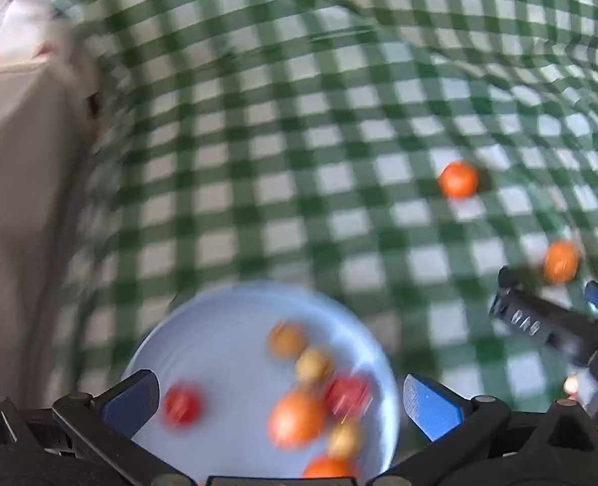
The spot at pixel <521, 391> lies at roughly 0.24m from the camera.
Measured in 3D, the distance from the spot at pixel <521, 391> to the pale blue plate @ <214, 330> is 0.25m.
The camera is separated from the pale blue plate @ <214, 330> by 0.27m.
Along the camera's viewing axis, the spot at pixel <188, 469> is 0.22m out.
The distance from the camera to the spot at pixel <182, 334> is 0.27m.
The distance between the lens and the spot at pixel <116, 275> is 0.32m.
In this image, the depth of the spot at pixel <364, 110> is roughly 0.42m.
